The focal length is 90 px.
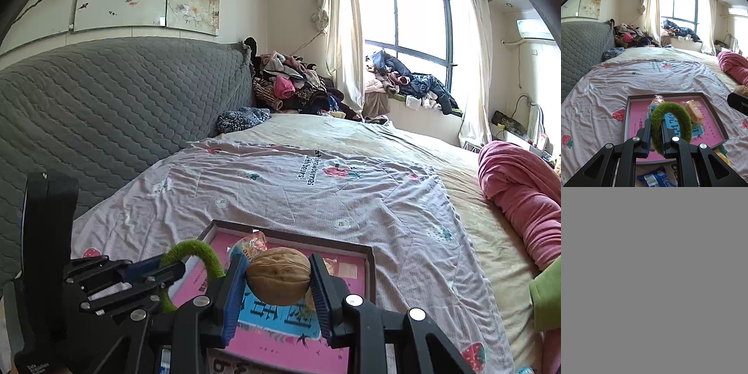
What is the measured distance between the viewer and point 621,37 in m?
1.324

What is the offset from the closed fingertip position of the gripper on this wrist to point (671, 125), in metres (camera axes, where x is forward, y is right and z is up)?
(0.128, 0.049, -0.056)

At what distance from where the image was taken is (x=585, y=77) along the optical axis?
0.465 meters

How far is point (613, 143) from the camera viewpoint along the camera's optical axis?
0.203 meters

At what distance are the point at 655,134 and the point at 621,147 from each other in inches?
1.89

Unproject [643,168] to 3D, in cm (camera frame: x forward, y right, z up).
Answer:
(15.9, -2.8, -18.0)

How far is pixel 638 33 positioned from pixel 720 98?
5.903ft

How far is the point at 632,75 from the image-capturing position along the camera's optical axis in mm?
482

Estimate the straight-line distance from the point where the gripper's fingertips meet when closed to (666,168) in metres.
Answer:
0.147

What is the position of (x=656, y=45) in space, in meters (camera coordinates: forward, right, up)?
(1.826, 0.045, 1.101)

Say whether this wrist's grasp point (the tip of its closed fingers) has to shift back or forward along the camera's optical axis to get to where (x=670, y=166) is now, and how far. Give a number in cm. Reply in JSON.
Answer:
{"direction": "forward", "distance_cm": 3.5}

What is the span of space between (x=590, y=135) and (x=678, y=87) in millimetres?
408

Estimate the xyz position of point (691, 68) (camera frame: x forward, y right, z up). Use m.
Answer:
(0.606, 0.277, 0.191)

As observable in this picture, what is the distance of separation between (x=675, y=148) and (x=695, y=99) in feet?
1.042

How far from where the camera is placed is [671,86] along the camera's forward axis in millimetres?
404

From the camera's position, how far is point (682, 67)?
60.7cm

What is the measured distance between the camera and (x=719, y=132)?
0.712ft

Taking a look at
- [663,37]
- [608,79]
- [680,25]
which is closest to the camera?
[608,79]

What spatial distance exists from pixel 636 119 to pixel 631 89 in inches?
6.02

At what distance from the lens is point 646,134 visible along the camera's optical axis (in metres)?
0.085

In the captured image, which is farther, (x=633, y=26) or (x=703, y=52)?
(x=703, y=52)

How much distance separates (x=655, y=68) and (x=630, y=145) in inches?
21.36

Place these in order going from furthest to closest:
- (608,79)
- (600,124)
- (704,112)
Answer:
(608,79), (704,112), (600,124)

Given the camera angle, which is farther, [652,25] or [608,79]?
[652,25]

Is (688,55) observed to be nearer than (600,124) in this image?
No

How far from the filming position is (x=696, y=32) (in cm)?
248.0

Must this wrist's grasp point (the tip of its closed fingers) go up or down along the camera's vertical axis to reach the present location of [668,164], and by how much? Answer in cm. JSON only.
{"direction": "down", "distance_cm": 13.4}
